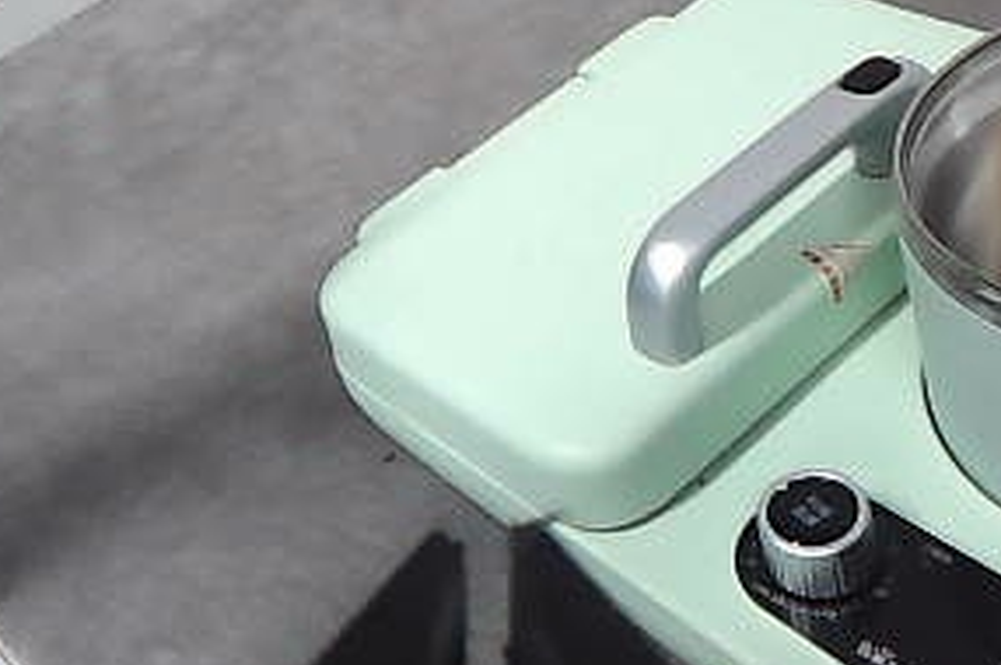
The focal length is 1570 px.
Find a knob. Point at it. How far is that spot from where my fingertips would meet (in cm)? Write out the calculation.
Where the fingertips would meet: at (492, 584), depth: about 12.3 cm
Knob: at (813, 523), depth: about 46.0 cm
Forward = object depth - fingertip depth = 46.0 - 12.3 = 33.7 cm
Right of the fingertips: about 9.6 cm
Down from the fingertips: about 6.3 cm
Total distance = sqrt(forward^2 + right^2 + down^2) = sqrt(33.7^2 + 9.6^2 + 6.3^2) = 35.6 cm
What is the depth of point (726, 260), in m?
0.510
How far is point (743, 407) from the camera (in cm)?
51.0
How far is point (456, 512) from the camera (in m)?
0.599
